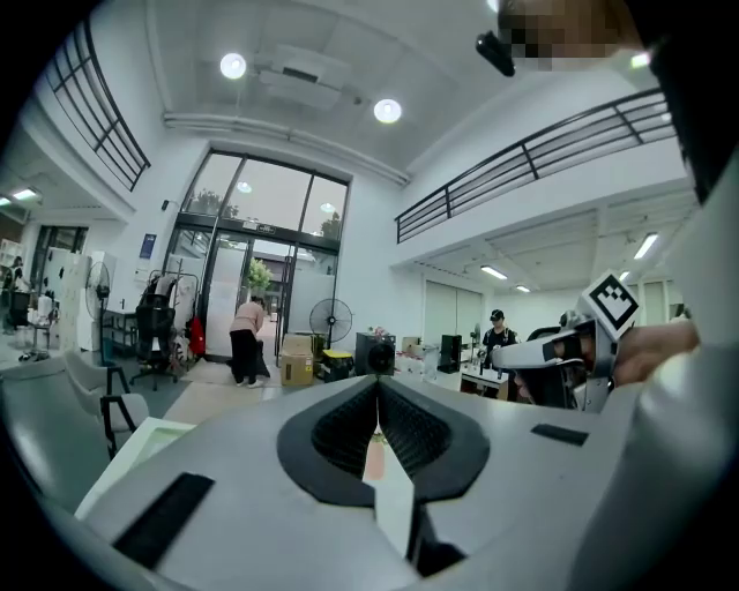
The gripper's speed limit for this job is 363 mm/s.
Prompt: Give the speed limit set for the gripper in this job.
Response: The speed limit is 363 mm/s.

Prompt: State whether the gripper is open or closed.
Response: The gripper looks closed, with its jaw tips meeting.

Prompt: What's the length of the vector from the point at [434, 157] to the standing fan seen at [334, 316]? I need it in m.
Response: 4.19 metres

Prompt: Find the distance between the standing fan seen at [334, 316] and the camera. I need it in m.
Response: 3.08 metres

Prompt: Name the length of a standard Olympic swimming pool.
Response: 50 metres

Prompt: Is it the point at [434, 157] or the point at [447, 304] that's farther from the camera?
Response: the point at [447, 304]

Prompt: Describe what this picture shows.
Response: A fisheye view past a gripper shows a bright, high-ceilinged workspace with tall glass doors, railed upper levels, fans, chairs, boxes and a few people.

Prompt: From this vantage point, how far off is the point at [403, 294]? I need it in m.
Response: 4.17 metres

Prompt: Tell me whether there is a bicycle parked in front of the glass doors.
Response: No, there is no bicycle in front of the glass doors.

